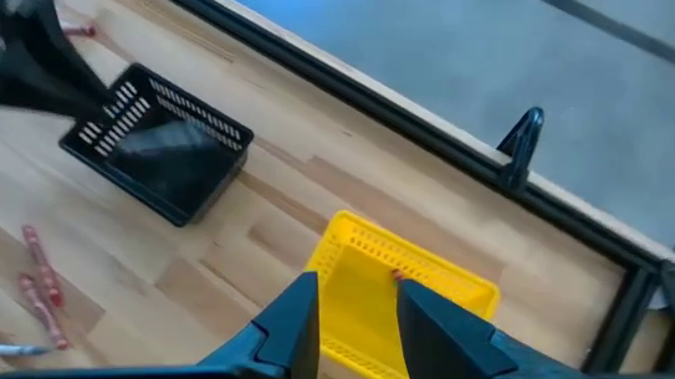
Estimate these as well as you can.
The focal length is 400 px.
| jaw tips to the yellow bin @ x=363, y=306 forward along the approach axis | 236 mm. |
